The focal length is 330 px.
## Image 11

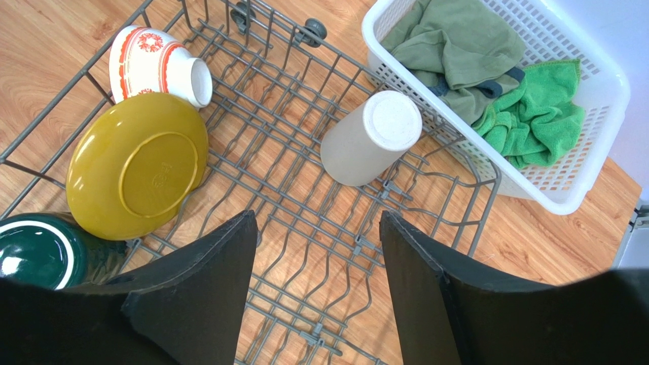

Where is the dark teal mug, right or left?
Left
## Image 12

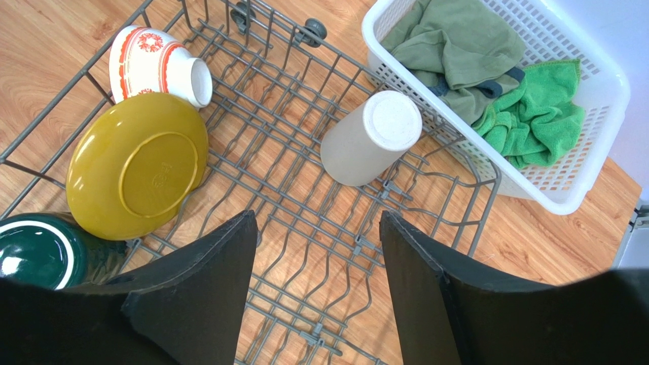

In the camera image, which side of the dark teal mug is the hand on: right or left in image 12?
Right
